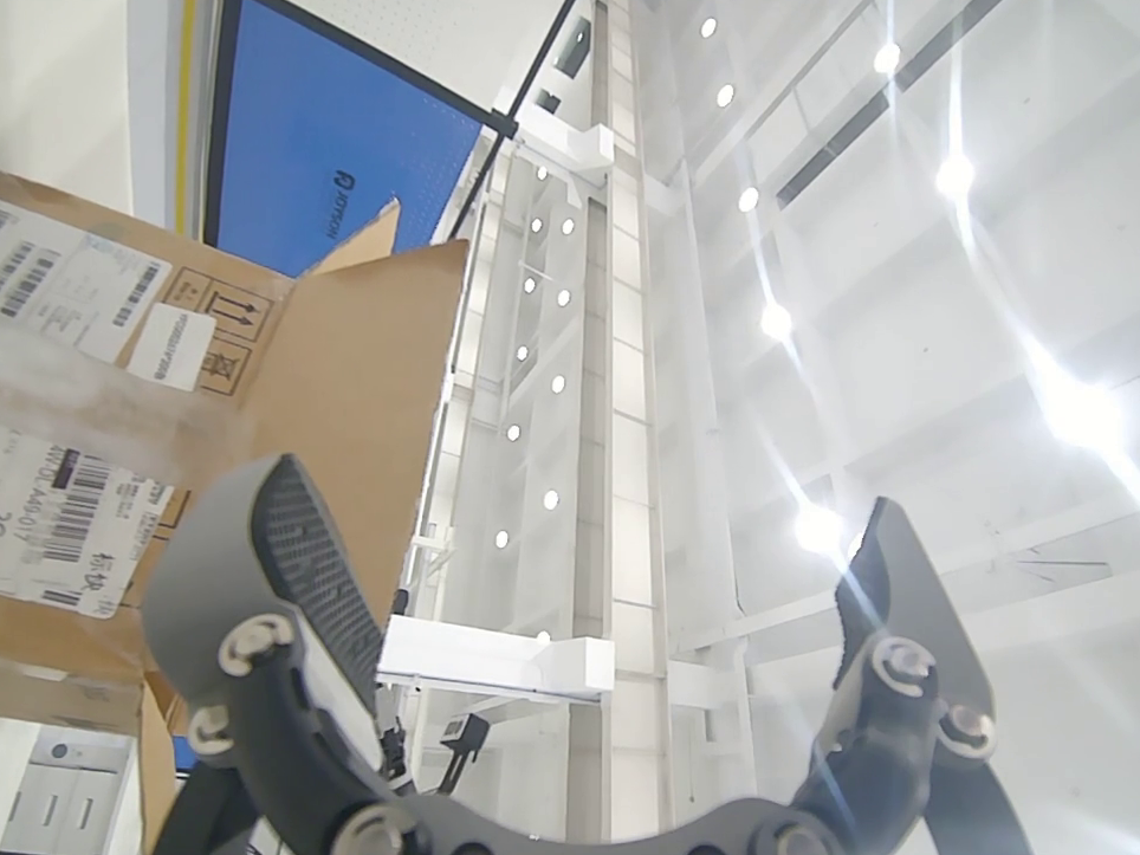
- object width the white paper label at <176, 337> (inches): 1.2
- depth at the white paper label at <176, 337> (inches): 11.0
